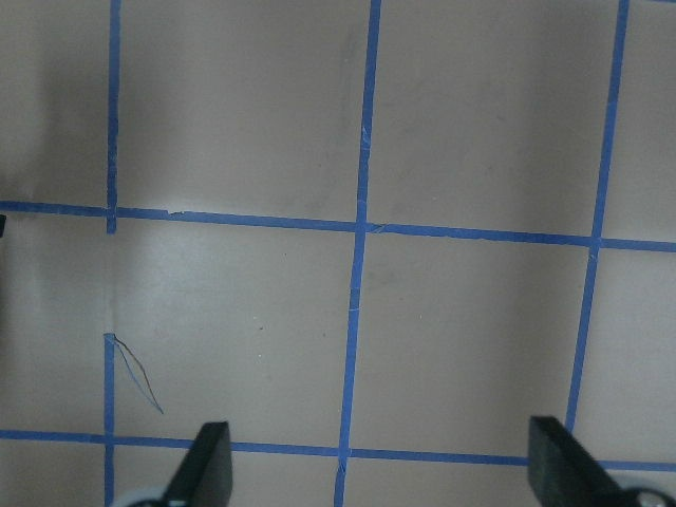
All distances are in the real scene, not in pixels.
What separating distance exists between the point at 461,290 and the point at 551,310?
9.7 cm

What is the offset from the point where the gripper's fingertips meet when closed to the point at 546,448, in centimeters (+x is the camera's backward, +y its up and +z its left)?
(2.8, 0.5, -4.4)

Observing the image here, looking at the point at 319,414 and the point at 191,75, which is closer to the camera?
the point at 191,75

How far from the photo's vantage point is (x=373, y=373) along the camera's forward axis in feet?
1.682

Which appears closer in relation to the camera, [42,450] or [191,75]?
[191,75]

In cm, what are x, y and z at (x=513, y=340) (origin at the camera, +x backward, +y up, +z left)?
(-51.1, -9.1, -18.0)

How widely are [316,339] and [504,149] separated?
268 mm

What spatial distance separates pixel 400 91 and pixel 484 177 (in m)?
0.118

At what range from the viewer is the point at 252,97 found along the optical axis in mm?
472

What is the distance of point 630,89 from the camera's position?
1.567 ft

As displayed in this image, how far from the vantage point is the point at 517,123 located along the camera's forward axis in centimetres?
48.0

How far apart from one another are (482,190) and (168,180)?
30.9cm

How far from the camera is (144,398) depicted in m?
0.512

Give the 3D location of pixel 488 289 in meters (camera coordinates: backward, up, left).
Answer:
(-0.503, -0.037, -0.152)

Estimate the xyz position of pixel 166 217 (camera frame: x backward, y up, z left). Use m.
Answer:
(-0.486, 0.036, 0.172)

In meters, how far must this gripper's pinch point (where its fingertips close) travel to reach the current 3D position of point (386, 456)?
0.401

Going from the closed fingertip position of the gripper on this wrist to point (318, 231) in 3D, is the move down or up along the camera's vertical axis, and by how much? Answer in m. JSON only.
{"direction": "up", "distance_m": 0.079}

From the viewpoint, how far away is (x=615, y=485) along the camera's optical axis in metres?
0.113

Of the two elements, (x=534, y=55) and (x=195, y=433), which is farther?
(x=195, y=433)

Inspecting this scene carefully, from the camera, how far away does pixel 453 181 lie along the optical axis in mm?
487

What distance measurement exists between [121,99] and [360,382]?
1.205 feet

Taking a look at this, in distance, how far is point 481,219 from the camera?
49.3 cm

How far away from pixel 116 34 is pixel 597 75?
0.462 metres

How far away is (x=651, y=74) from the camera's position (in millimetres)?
476

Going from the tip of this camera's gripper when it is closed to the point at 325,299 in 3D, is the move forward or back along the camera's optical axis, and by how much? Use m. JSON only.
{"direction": "forward", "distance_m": 0.341}
